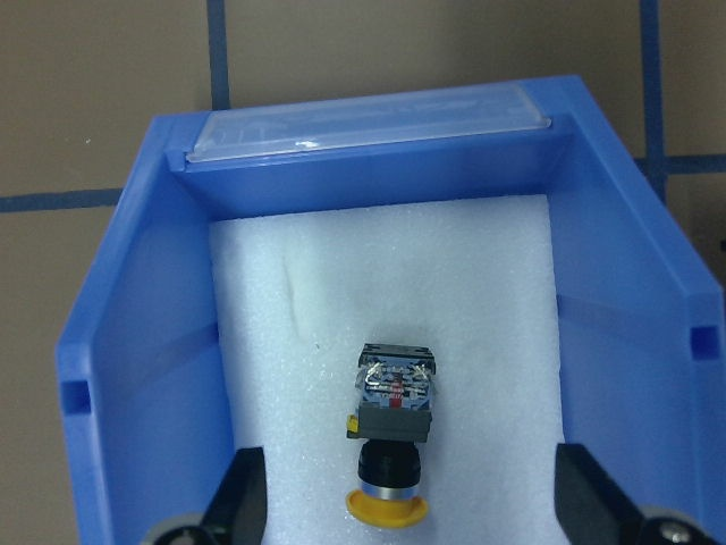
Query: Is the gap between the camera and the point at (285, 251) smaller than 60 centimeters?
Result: Yes.
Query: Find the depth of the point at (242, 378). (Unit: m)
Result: 0.267 meters.
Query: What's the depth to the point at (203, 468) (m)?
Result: 0.237 meters.
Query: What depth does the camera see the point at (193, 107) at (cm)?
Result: 29.3 centimeters.
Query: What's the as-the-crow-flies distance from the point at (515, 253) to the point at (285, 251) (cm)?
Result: 11.5 centimeters.
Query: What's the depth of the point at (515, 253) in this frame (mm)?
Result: 261 millimeters.
